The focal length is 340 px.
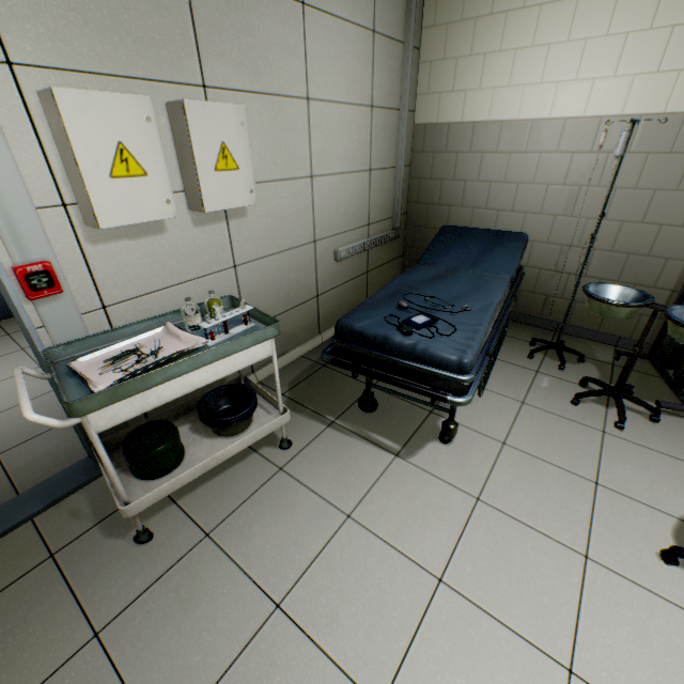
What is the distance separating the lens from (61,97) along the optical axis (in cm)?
128

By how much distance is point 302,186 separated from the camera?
2574 mm

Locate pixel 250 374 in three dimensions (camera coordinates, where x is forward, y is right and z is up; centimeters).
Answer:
(271, -72, -26)

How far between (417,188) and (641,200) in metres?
1.96

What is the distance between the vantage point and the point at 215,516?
1778 millimetres

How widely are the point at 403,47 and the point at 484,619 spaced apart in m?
4.08

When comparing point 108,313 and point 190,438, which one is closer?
point 108,313

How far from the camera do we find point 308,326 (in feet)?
10.3

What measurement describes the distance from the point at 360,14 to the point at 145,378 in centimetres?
297

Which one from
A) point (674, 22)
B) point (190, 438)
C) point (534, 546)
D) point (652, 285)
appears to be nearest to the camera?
point (534, 546)

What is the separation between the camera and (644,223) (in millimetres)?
2777

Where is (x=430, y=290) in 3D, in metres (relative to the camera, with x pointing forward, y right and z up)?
(2.31, 0.60, 0.35)

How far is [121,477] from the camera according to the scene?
66.9 inches

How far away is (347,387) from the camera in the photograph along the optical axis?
2719 millimetres

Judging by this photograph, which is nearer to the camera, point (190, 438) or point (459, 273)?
point (190, 438)

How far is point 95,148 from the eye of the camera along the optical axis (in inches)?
55.1

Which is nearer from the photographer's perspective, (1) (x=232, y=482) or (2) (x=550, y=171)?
(1) (x=232, y=482)

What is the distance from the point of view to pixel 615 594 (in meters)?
1.46

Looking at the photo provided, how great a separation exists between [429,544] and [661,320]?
2.93m

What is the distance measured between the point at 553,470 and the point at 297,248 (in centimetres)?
230

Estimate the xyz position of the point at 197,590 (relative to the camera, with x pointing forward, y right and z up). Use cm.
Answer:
(148, -63, -108)

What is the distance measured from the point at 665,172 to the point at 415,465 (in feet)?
9.54

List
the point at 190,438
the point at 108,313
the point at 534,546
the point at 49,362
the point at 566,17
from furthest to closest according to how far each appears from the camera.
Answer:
the point at 566,17
the point at 190,438
the point at 108,313
the point at 534,546
the point at 49,362
